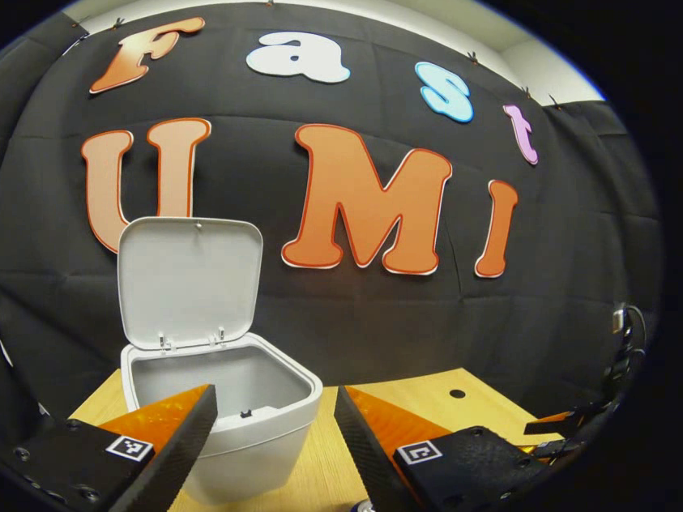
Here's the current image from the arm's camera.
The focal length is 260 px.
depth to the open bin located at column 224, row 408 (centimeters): 36.7
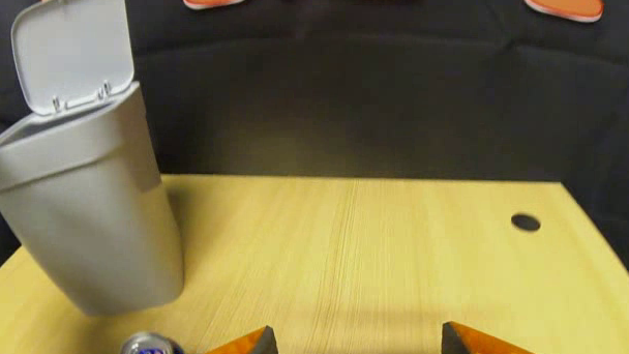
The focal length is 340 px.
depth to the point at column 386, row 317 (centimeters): 33.6
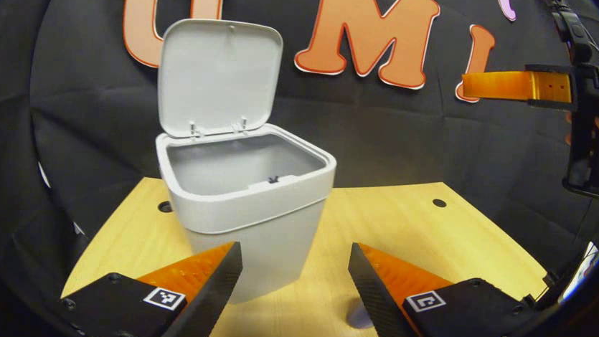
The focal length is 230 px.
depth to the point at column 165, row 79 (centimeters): 27.1
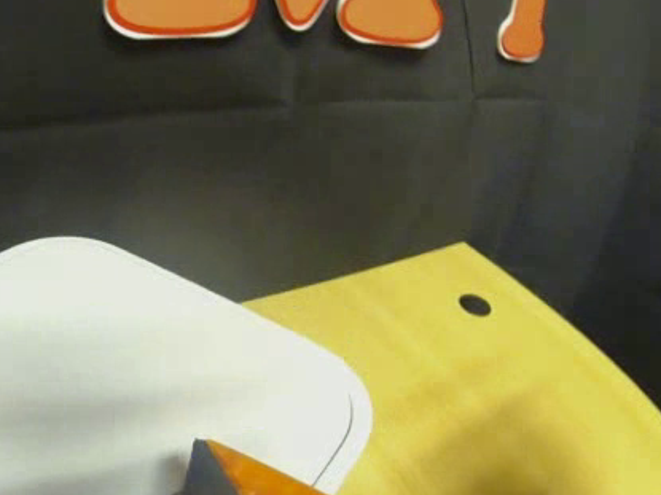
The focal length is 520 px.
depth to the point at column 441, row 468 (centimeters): 39.0
